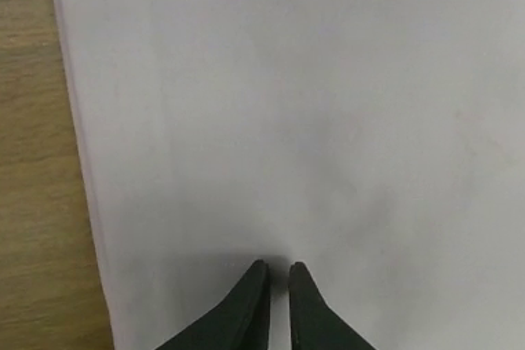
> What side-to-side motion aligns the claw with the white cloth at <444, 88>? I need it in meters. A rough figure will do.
Estimate: 0.05 meters to the right.
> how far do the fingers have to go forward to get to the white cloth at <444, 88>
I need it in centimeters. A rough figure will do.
The white cloth at <444, 88>: 4 centimeters.
